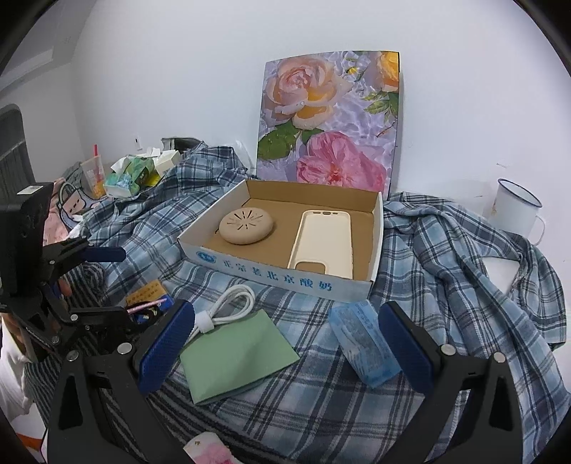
How far is pixel (149,151) from me, looking through this camera? (Unit: cm) Answer in a sentence.
Measured from the camera, pixel (149,151) is 55.4 centimetres away.
how far away is pixel (443,202) from pixel (374,281)
(Unit: cm) Answer in a sentence.
Pixel (374,281) and pixel (443,202) sit about 24.4 centimetres from each other.
I'd like to know which is nearer the camera: pixel (231,220) or pixel (323,397). Answer in a sentence.
Measured from the camera, the closer of pixel (231,220) and pixel (323,397) is pixel (323,397).
From where this photo was taken, how far away is pixel (443,202)? (Unit: cm) Answer in a sentence.
In camera coordinates, pixel (443,202) has a depth of 29.8 centimetres.
whether pixel (170,397) is farther from the viewer than pixel (439,308)
Answer yes or no.
no
